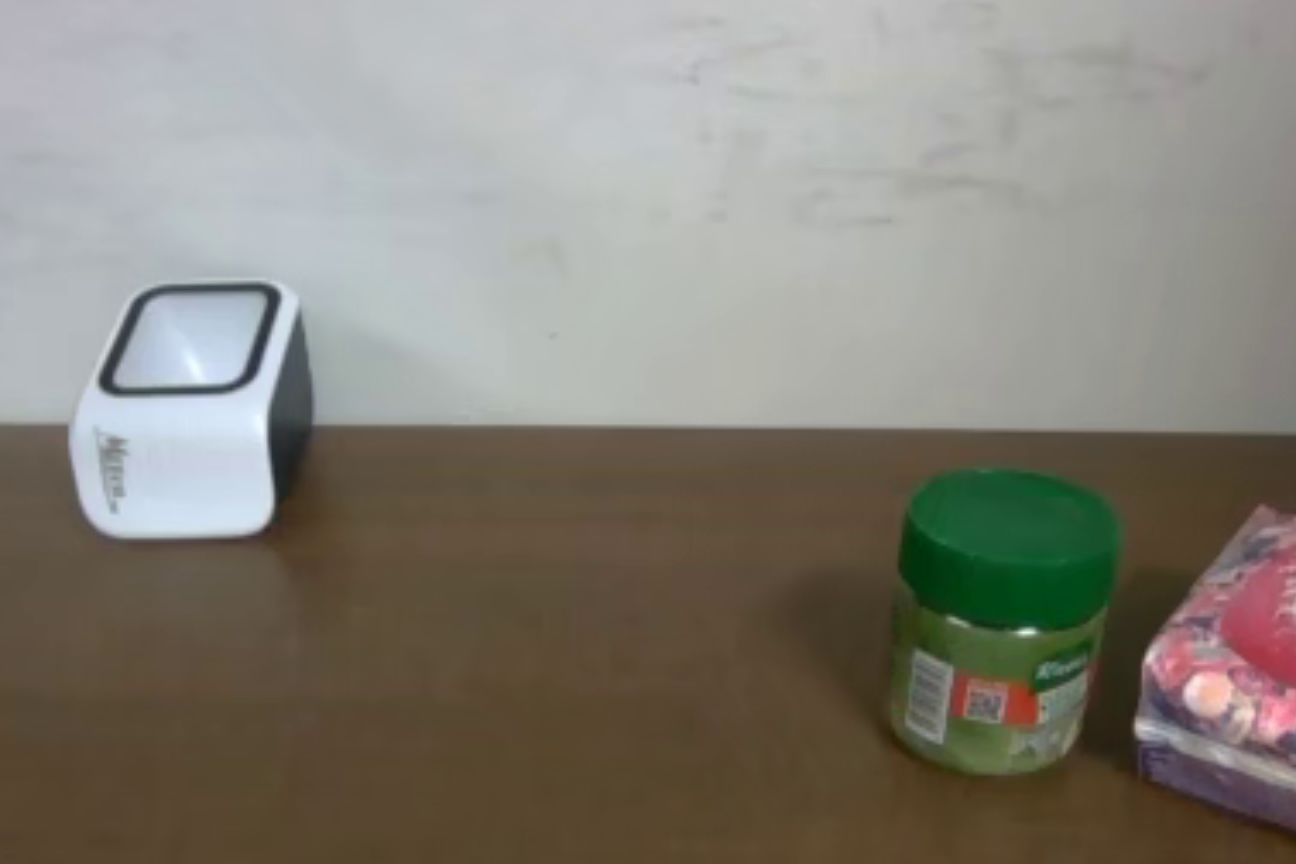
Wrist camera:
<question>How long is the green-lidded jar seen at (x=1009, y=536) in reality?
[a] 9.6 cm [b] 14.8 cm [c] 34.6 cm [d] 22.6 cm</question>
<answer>a</answer>
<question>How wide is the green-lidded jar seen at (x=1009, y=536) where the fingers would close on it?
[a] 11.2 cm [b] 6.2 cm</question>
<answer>b</answer>
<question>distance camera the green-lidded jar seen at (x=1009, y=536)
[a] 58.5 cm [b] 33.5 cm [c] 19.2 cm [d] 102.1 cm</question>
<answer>b</answer>
